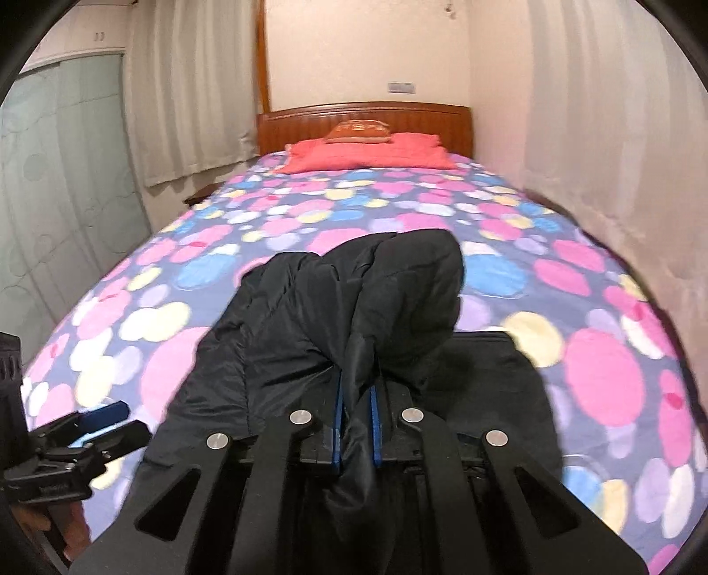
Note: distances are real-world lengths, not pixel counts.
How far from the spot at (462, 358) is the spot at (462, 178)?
approximately 103.3 cm
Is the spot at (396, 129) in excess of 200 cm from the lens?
no
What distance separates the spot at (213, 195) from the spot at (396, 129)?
approximately 117.3 cm
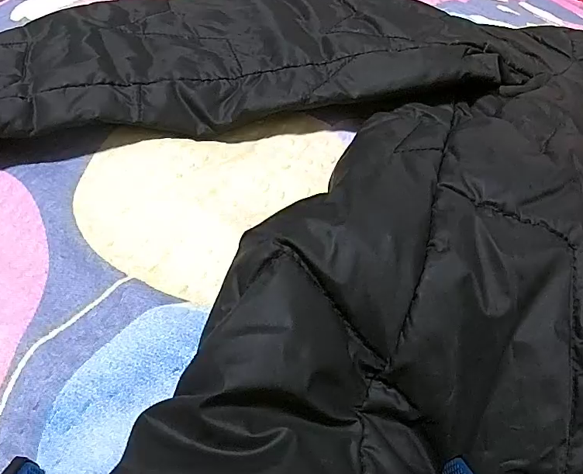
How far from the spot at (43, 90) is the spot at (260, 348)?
approximately 15.1 cm
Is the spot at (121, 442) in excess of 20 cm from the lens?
no
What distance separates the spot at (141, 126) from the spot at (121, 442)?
approximately 12.5 cm
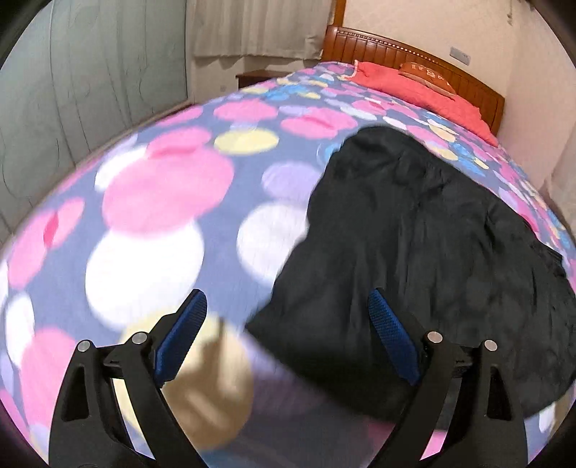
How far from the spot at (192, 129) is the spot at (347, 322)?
approximately 38.5 cm
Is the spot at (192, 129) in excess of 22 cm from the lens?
yes
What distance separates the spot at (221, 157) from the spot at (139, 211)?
approximately 13.2 cm
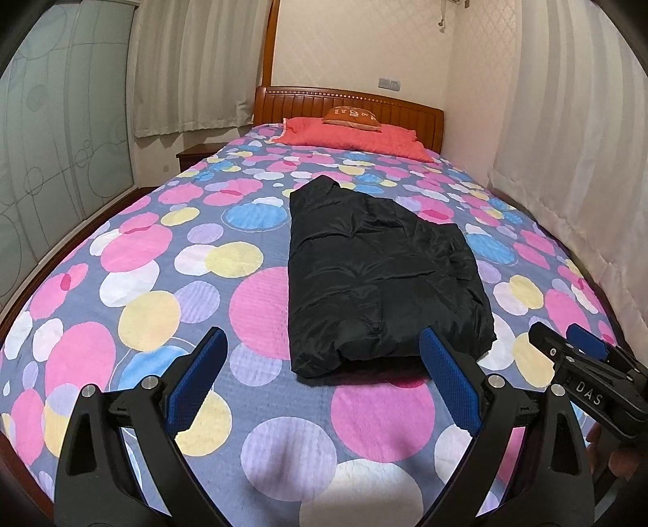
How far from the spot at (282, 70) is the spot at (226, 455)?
approximately 208.4 cm
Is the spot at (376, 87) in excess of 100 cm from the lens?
yes
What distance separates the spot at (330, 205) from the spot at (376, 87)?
approximately 171.0 cm
